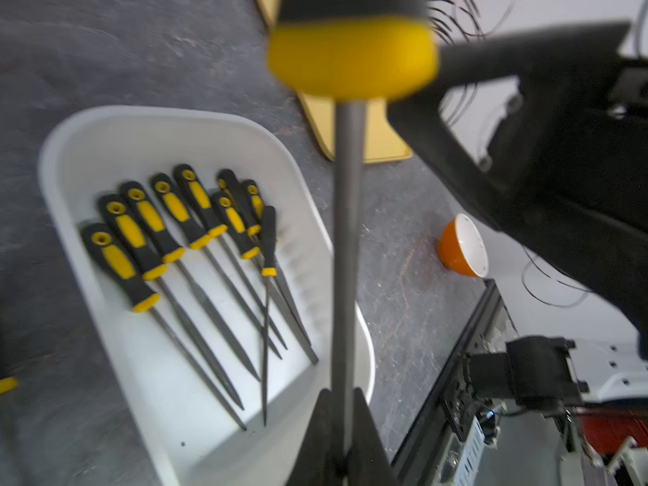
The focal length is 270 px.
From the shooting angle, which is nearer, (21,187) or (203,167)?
(21,187)

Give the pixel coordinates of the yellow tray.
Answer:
(386, 134)

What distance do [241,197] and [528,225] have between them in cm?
22.4

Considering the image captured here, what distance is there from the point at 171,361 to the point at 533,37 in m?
0.242

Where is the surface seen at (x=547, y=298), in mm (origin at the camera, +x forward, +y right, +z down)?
(604, 525, 122)

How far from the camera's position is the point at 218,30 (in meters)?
0.333

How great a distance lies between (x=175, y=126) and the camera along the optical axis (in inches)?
7.74

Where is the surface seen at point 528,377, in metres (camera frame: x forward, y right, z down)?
(0.345, 0.274, 0.168)

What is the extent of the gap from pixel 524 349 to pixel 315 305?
31.1 centimetres

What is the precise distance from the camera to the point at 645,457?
33.78 inches

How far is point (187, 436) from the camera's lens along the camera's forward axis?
7.45 inches

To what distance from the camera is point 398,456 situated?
0.989ft

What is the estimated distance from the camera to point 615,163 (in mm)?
85

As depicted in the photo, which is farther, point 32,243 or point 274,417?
point 274,417

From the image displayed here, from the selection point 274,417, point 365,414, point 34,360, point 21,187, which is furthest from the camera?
point 274,417

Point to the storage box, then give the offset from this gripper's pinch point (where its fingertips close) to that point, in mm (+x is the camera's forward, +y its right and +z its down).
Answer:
[121,138], offset (85, -132, -113)

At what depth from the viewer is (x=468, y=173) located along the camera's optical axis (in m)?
0.084

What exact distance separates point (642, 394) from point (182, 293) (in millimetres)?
484

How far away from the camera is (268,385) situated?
0.234 m
